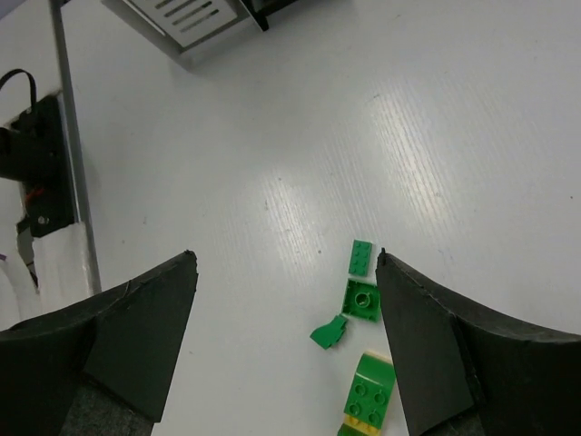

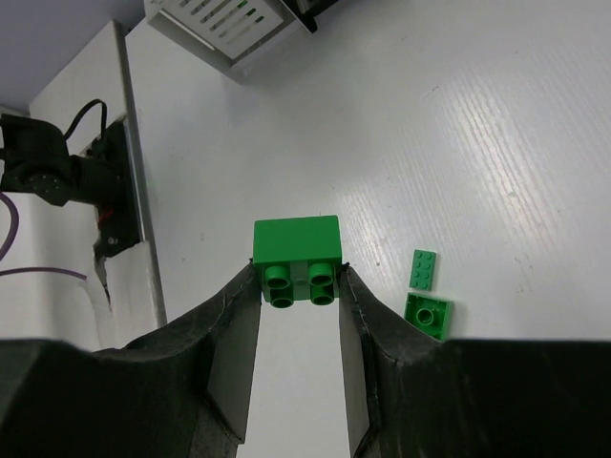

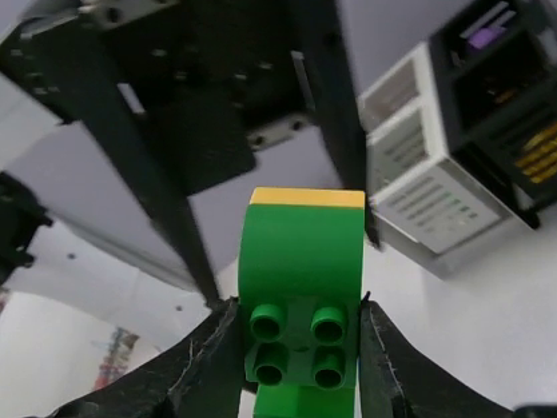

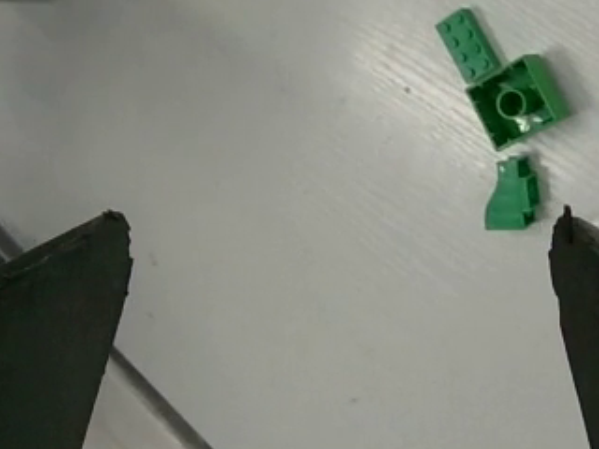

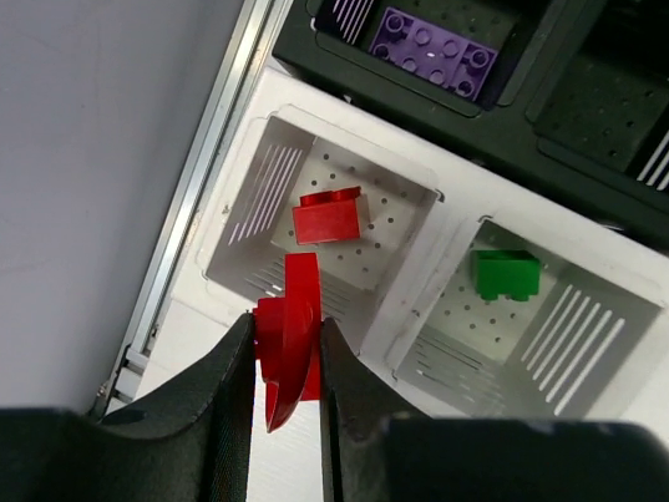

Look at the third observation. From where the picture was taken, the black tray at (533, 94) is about 37 cm away.
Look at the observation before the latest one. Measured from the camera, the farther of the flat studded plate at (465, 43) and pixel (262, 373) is pixel (262, 373).
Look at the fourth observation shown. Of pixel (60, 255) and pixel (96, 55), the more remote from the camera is pixel (96, 55).
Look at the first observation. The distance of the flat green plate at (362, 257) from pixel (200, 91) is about 28 cm.
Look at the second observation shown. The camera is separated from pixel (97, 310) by 54 cm.
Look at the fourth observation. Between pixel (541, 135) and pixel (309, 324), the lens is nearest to pixel (541, 135).
